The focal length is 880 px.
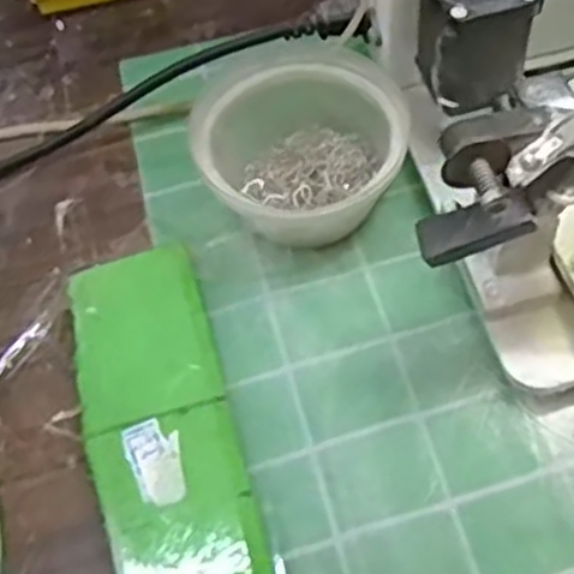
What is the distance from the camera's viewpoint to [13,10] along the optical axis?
0.53m

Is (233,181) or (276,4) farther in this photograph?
(276,4)

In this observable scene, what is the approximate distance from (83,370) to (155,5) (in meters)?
0.24

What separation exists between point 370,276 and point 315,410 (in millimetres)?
70

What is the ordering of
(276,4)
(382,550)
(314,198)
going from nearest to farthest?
(382,550), (314,198), (276,4)

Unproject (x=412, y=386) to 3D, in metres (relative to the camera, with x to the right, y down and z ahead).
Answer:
(0.055, 0.043, 0.383)

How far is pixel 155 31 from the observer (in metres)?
0.51

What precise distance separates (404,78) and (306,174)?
6.7cm

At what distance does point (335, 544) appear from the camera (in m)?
0.35

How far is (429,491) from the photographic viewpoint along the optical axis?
359 millimetres

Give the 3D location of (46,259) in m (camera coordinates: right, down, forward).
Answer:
(-0.115, -0.014, 0.435)

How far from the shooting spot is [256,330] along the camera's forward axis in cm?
40.2

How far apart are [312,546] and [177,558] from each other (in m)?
0.05

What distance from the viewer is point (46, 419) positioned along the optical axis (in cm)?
39.3

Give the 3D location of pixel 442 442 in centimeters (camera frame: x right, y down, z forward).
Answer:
(6.5, 6.4, 36.9)

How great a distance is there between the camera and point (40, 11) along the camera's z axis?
0.52 metres

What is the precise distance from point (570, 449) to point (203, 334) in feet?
0.54

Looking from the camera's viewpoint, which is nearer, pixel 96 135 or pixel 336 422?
pixel 336 422

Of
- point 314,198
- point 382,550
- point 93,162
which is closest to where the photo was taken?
point 382,550

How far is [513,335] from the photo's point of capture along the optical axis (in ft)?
1.21

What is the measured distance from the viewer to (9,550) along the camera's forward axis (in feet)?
1.20

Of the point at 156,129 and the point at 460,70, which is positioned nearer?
the point at 460,70
